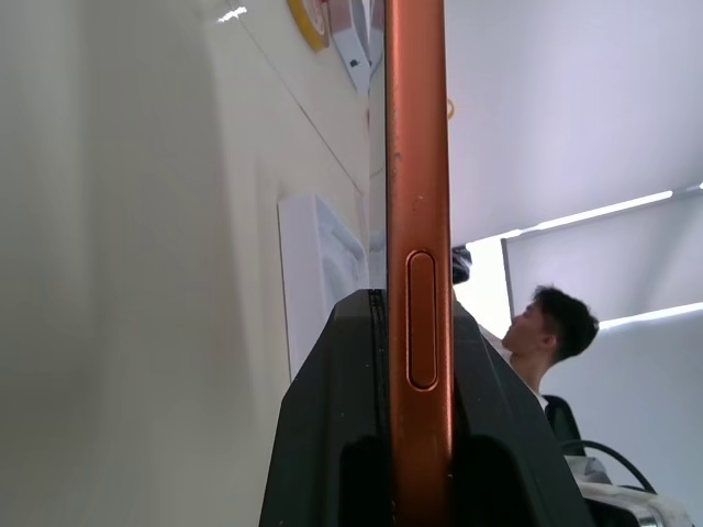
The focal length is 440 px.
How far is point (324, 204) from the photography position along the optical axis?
257mm

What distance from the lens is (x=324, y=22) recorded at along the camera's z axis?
47.1cm

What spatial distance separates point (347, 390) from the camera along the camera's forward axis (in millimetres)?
66

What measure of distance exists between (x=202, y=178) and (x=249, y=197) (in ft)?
0.124

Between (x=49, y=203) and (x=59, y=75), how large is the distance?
41mm

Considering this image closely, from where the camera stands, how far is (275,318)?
8.11 inches

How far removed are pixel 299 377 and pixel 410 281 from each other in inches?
0.97

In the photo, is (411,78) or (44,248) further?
(44,248)

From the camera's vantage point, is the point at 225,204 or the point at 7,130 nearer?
the point at 7,130

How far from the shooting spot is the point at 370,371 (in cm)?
6.9

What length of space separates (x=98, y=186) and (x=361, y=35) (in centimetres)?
51.9

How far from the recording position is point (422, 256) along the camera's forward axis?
0.202ft

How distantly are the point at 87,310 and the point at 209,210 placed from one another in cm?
7.7

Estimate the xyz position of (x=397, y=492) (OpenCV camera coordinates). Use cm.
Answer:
(0.6, 3.1, 5.8)

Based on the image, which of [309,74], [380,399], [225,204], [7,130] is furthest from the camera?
[309,74]

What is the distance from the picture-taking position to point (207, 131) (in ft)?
0.626

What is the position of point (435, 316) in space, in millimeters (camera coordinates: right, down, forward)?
(12, 7, 61)

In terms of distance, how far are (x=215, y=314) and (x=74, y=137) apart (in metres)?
0.074

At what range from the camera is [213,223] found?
0.581 feet

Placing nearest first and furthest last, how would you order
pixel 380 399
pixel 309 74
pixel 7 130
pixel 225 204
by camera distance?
1. pixel 380 399
2. pixel 7 130
3. pixel 225 204
4. pixel 309 74

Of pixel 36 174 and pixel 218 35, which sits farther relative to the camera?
pixel 218 35

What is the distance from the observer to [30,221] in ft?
0.326

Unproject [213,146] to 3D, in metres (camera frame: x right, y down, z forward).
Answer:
(-0.062, -0.054, 0.192)
